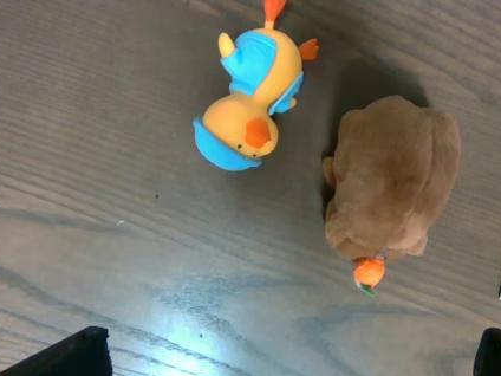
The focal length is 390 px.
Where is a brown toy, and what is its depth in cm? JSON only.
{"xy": [391, 169], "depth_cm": 22.4}
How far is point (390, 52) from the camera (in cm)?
31.3
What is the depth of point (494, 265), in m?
0.316
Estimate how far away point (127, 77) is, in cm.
29.1
